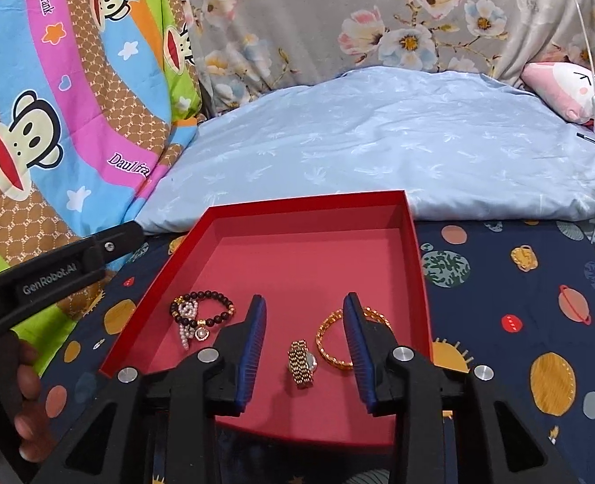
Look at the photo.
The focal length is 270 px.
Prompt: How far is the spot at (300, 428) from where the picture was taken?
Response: 160 mm

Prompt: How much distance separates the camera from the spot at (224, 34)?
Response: 809 mm

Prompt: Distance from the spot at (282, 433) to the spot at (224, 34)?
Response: 1167 mm

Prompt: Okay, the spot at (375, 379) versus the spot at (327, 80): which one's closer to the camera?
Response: The spot at (375, 379)

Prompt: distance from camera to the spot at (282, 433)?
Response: 159 mm

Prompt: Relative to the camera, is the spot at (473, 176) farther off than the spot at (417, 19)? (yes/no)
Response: No

